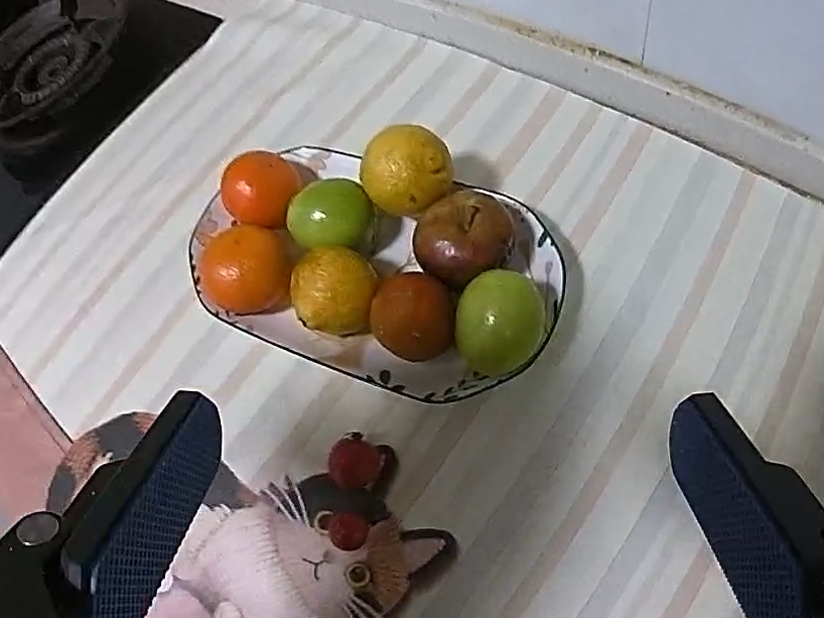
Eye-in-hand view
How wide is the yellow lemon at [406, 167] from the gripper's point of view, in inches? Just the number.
2.4
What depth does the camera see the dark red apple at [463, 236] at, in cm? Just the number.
38.2
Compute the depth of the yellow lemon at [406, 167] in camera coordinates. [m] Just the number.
0.396
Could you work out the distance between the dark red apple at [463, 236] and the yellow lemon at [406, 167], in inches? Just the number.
2.3
